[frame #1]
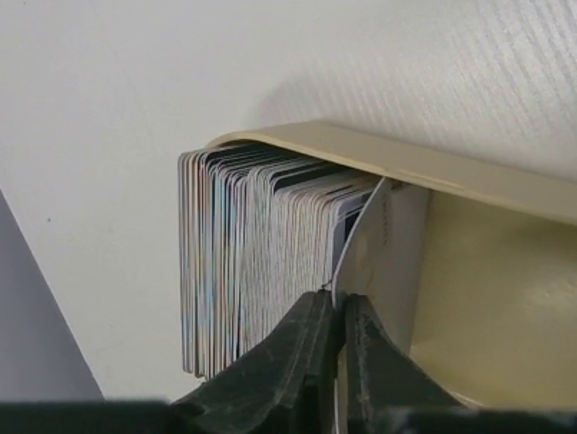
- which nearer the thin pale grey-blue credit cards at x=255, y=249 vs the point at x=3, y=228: thin pale grey-blue credit cards at x=255, y=249
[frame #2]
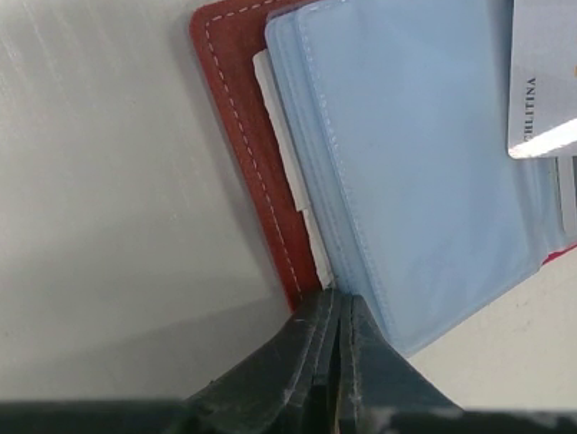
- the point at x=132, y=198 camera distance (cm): 13.0
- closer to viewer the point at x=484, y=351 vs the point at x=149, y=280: point at x=149, y=280
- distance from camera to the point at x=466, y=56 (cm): 13.8
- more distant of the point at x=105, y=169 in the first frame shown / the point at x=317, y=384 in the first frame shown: point at x=105, y=169 in the first frame shown
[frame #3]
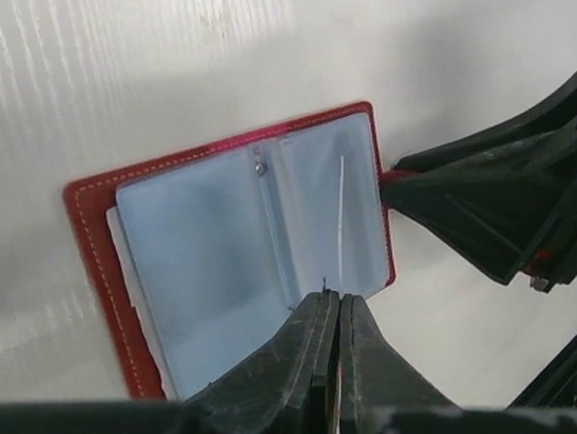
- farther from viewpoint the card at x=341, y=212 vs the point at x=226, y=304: card at x=341, y=212
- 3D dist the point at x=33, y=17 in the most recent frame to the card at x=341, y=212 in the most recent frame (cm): 15.1
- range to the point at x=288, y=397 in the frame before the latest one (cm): 7.8
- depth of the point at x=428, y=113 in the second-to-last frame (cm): 13.8
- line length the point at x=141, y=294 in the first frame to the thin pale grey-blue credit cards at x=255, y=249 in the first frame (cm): 18.7
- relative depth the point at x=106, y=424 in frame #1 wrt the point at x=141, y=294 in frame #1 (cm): -30.9
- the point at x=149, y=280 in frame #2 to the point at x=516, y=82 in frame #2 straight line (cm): 10.6
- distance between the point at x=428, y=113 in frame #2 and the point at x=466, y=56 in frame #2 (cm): 1.8
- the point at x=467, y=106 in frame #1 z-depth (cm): 18.4
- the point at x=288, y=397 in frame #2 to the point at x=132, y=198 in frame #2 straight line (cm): 6.9
